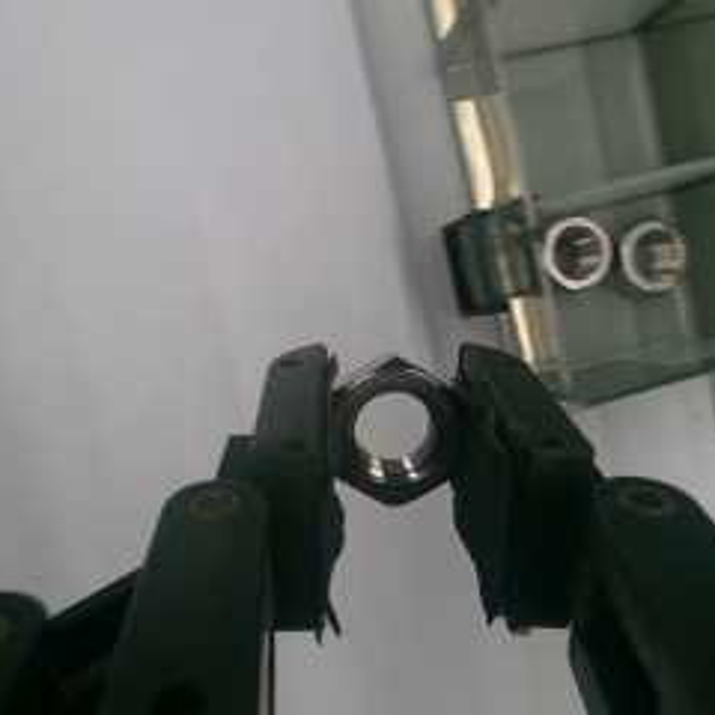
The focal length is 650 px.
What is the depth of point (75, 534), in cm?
17.9
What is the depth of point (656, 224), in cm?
18.5
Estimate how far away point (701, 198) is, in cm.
18.5
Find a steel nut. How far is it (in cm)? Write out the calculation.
Location: (394, 481)
Opposite edges: (396, 356), (396, 504)
Size in pixels = 504 - 356 = 148 px
Real size ~ 2.2 cm
Depth = focal length * real size / size in pixels = 650 * 2.2 / 148 = 9.7 cm
